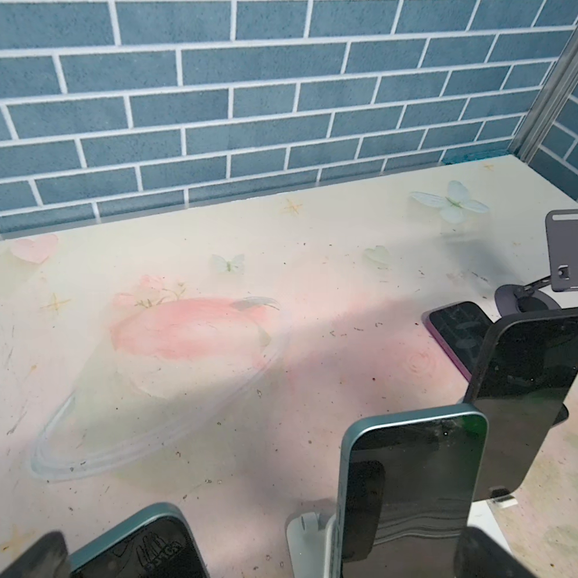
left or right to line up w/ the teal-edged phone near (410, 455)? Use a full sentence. The lateral correction needed for the teal-edged phone near (410, 455) is to the right.
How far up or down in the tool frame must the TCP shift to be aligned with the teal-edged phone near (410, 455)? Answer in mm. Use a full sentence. The up/down offset of the teal-edged phone near (410, 455) from the tool axis, in the tool frame, is 45 mm down.
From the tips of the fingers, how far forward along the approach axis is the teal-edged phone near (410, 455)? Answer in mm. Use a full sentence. The remaining forward travel before the fingers are even with the teal-edged phone near (410, 455) is 72 mm.
